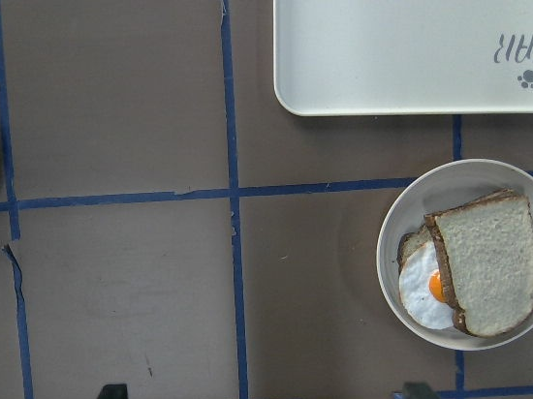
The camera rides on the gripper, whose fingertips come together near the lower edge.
<question>Tell me whether the fried egg at (423,300) is left or right of the end effector.</question>
<answer>right</answer>
<question>Is the gripper going to be short of the fried egg at (423,300) even after moving 54 cm in the direction it points?</question>
<answer>no</answer>
